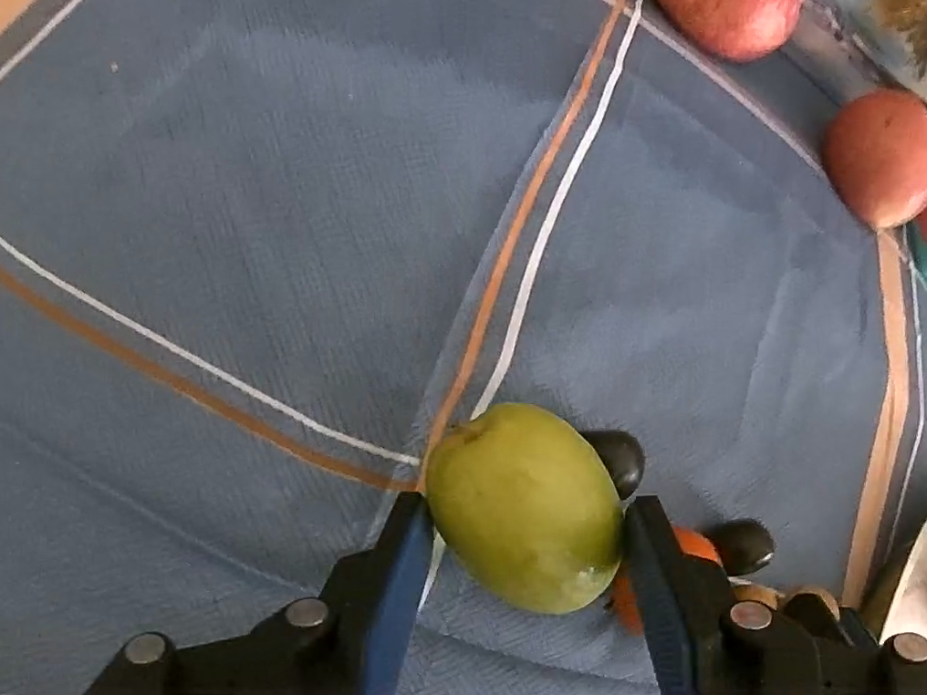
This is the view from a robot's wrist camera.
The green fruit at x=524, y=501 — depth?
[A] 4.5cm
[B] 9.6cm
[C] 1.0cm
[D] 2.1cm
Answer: [B] 9.6cm
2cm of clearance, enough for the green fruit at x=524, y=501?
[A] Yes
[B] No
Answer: [B] No
